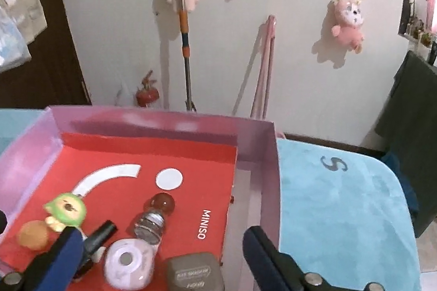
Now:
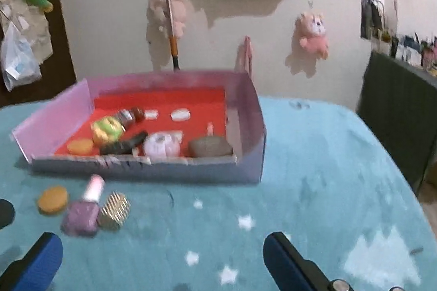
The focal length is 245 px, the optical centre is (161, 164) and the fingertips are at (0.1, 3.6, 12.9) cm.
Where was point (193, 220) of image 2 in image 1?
out of view
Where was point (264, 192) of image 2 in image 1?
out of view
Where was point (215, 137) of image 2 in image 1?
[204, 259]
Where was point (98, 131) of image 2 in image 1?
[51, 221]
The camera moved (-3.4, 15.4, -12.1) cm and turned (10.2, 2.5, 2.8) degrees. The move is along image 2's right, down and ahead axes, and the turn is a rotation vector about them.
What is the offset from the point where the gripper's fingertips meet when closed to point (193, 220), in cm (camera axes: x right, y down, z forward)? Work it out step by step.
Same point in image 1: out of view, so can't triangulate
Depth by eye ~ 22.9 cm
Right of the camera ~ 3.1 cm
Down from the camera ~ 5.4 cm
From the fingertips = (right, down, depth) - fingertips = (3.1, 5.4, 22.9) - (0.1, 3.6, 12.9) = (3.0, 1.8, 10.0) cm
If I closed now, would that point be between the fingertips? no
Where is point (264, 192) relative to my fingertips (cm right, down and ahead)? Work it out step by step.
Same point in image 1: out of view, so can't triangulate
Depth by eye ~ 24.5 cm
Right of the camera ~ 11.0 cm
Down from the camera ~ 3.0 cm
From the fingertips = (right, down, depth) - fingertips = (11.0, 3.0, 24.5) - (0.1, 3.6, 12.9) = (10.9, -0.6, 11.6) cm
If I closed now, would that point be between the fingertips? no
